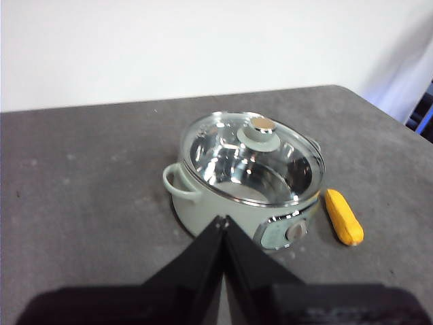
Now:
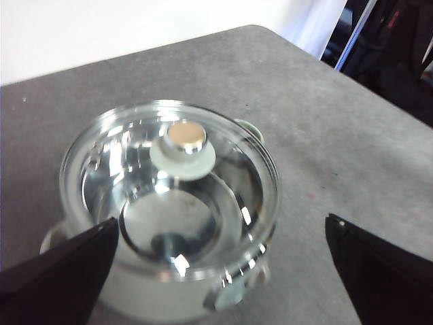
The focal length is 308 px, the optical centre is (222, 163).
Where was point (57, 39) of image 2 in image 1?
[185, 75]
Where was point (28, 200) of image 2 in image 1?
[148, 167]
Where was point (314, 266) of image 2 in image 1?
[350, 261]
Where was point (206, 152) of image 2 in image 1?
[273, 139]
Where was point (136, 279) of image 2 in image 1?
[214, 201]
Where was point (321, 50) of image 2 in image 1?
[404, 117]
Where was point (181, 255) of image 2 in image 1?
hidden
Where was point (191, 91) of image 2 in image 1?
hidden
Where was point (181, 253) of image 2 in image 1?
hidden
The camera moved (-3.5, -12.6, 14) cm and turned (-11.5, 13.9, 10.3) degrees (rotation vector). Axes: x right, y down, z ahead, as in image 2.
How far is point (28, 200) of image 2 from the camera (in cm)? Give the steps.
Match in image 1: (148, 167)
Lens distortion: small
Corrected for the turn = (148, 167) rotated by (11.5, -13.9, -10.3) degrees = (57, 124)
Parallax in y = 124 - 200 = -76 px
Pixels from centre = 124 - 163 = -39 px
Depth = (focal length × move down - pixels from centre × move ahead) / parallax = (308 × (-12.6) - (-39) × 14) / (-76) = (-3880.8 - (-546)) / (-76) = -3334.8 / (-76) = 43.9 cm
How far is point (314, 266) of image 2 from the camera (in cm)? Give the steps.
Match in image 1: (350, 261)
Lens distortion: small
Corrected for the turn = (350, 261) rotated by (11.5, -13.9, -10.3) degrees = (275, 177)
Parallax in y = 177 - 266 = -89 px
Pixels from centre = 177 - 163 = 14 px
Depth = (focal length × move down - pixels from centre × move ahead) / parallax = (308 × (-12.6) - 14 × 14) / (-89) = (-3880.8 - 196) / (-89) = -4076.8 / (-89) = 45.8 cm
